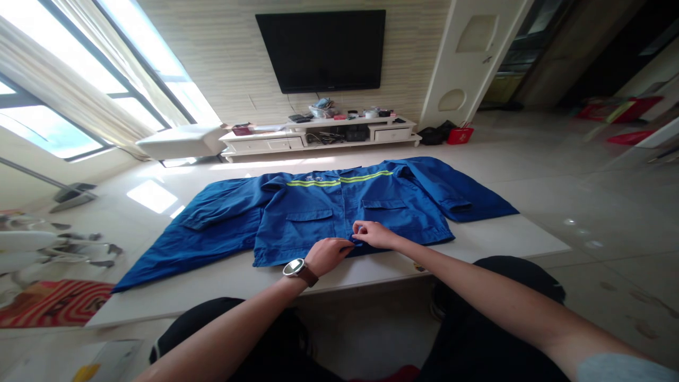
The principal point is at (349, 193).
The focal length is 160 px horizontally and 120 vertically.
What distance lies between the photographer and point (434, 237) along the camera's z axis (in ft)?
1.56

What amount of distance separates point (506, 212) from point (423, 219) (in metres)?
0.29

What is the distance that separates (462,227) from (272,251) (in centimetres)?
58.9

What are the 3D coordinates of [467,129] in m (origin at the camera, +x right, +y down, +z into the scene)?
(1.391, -1.003, 1.943)

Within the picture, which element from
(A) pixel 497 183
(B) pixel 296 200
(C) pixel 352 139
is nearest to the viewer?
(B) pixel 296 200

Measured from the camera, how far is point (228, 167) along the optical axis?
1891 millimetres

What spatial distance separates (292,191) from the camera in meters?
0.72

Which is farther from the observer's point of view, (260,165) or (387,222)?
(260,165)

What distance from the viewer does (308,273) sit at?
0.32 metres

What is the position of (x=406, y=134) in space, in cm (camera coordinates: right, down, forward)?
(62.2, -86.4, 182.1)

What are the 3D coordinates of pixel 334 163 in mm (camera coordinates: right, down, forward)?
(-176, -445, 1844)

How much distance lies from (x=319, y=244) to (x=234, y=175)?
6.865 feet

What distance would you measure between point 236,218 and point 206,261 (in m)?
0.19

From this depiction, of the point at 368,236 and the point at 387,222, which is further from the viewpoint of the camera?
the point at 387,222

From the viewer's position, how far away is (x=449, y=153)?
1.93m

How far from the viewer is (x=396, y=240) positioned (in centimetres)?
35.3

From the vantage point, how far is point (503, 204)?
23.07 inches

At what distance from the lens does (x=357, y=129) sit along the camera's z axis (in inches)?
68.81

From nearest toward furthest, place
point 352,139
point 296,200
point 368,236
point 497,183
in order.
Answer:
point 368,236 < point 296,200 < point 497,183 < point 352,139

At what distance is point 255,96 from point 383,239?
235.4 cm

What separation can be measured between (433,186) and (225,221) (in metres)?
0.76

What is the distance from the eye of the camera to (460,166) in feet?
5.43

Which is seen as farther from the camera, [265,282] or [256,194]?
[256,194]
